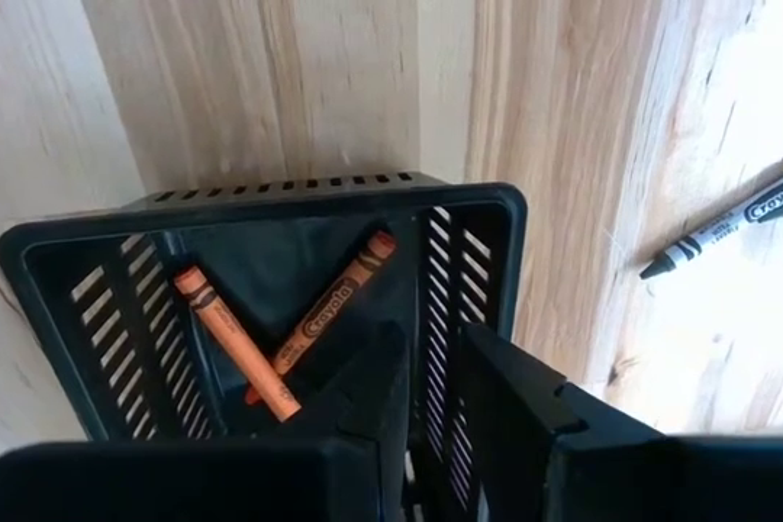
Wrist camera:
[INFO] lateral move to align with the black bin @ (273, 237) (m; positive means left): 0.052
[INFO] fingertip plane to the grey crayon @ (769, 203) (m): 0.083
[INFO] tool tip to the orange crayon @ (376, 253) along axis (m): 0.056
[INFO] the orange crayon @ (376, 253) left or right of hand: left
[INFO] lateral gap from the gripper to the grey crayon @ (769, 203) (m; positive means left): -0.135
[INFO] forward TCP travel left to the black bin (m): 0.055
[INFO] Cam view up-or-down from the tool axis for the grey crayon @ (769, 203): up
